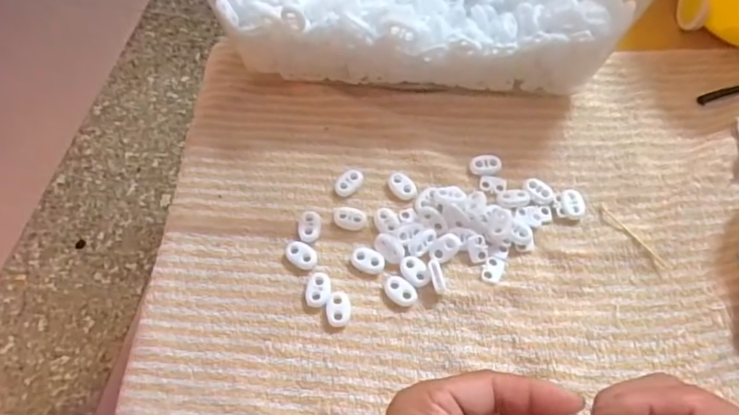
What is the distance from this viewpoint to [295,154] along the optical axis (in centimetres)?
39.9

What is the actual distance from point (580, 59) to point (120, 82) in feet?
3.234

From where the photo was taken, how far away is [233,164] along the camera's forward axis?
398 millimetres

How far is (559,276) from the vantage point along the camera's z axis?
0.351 metres

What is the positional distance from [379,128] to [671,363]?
247 millimetres

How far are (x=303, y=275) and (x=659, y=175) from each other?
26.1 centimetres

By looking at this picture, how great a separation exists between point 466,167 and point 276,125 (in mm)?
146

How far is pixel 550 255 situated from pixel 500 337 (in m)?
0.066

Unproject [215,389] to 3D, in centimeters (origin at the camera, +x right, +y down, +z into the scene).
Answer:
(-9.1, 10.8, 32.1)

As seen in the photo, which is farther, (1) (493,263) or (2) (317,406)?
(1) (493,263)

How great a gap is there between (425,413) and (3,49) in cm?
146.8

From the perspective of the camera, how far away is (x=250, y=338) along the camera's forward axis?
0.336 meters

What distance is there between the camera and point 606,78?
1.398ft

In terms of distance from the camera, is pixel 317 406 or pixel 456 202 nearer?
pixel 317 406

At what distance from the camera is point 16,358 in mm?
827

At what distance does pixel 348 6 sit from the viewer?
369mm

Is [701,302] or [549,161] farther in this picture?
[549,161]

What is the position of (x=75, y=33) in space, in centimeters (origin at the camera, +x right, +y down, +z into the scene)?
(-79.6, -47.3, 146.5)

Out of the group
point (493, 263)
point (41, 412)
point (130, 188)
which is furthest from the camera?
point (130, 188)

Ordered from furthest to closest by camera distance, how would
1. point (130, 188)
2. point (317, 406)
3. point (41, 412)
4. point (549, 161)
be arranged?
point (130, 188), point (41, 412), point (549, 161), point (317, 406)

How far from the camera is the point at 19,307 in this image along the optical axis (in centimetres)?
87.5

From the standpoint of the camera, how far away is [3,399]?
0.800 metres

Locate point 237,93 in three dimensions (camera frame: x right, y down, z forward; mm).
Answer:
(-104, -89, 423)
